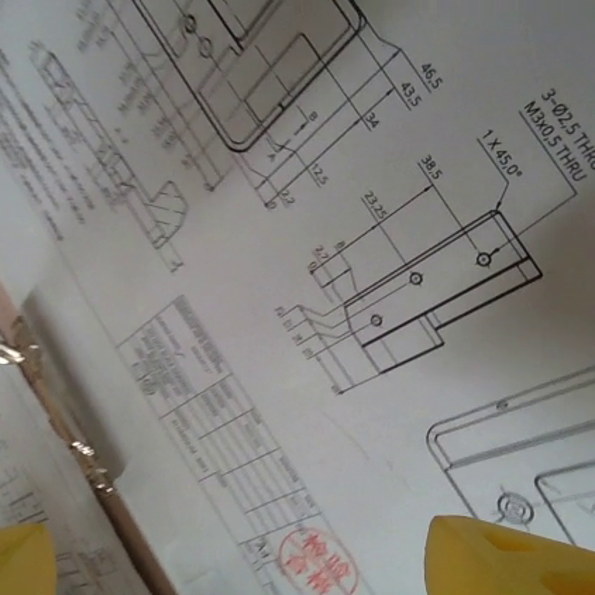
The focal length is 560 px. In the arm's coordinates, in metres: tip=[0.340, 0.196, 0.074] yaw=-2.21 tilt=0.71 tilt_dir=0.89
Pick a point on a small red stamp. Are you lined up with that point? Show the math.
Small red stamp: pixel (315, 560)
Spot straight below the gripper: (398, 403)
Error right in the picture ≈ -0.021 m
Error up in the picture ≈ -0.066 m
Picture right, in the arm's axes = (cos(yaw), sin(yaw)) = (cos(-2.21), sin(-2.21)) = (-0.597, -0.803)
Picture up, in the arm's axes = (-sin(yaw), cos(yaw)) = (0.803, -0.597)
Move = error right · picture right + error up · picture up = -0.021 · (-0.597, -0.803) + (-0.066) · (0.803, -0.597) = (-0.040, 0.056) m
New position = tip + move = (0.340, 0.196) + (-0.040, 0.056) = (0.300, 0.252) m
Distance to move = √((-0.040)² + 0.056²) = 0.069 m
Lined up (within 0.02 m)? 0.069 ≥ 0.02, so no
